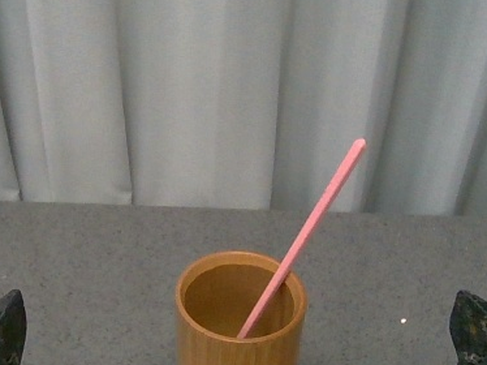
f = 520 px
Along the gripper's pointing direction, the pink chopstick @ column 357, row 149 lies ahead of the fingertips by 8.1 in.
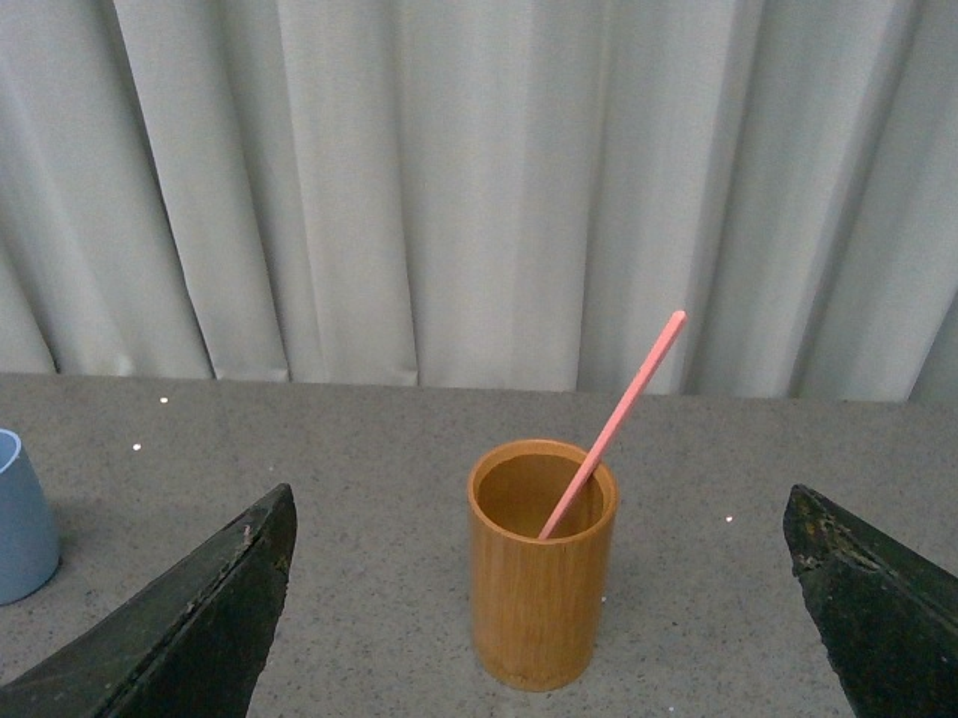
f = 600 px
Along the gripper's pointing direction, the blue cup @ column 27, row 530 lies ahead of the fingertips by 8.4 in.
